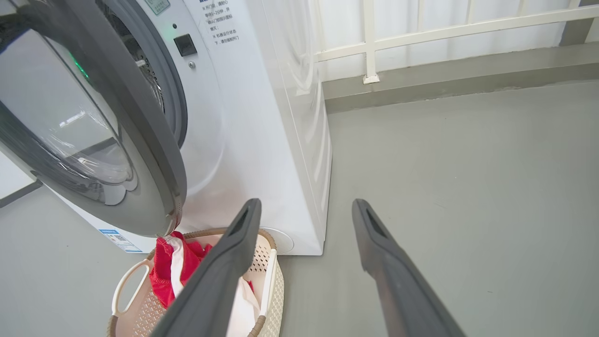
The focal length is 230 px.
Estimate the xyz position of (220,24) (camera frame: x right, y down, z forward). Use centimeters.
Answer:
(-8.2, -14.8, 23.8)

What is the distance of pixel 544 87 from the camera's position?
795mm

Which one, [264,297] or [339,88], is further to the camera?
[339,88]

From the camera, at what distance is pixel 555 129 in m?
0.63

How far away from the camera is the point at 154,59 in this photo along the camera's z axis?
0.939 feet

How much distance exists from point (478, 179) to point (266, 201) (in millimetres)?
539

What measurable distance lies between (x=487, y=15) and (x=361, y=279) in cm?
113.7

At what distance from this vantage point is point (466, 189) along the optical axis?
1.833 feet

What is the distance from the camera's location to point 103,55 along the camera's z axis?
162 millimetres

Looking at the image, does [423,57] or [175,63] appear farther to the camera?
[423,57]

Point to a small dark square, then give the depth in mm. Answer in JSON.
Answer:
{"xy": [185, 45], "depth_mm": 272}

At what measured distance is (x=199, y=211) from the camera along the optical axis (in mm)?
452

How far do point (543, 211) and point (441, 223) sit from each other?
205 mm

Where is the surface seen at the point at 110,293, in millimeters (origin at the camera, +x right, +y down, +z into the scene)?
(-498, 339, 581)

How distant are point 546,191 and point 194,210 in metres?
0.77

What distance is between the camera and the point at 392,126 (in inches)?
33.54

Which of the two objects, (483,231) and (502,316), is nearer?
(502,316)

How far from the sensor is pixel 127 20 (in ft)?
0.86

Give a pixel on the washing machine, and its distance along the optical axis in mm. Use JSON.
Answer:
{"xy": [262, 117], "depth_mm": 300}
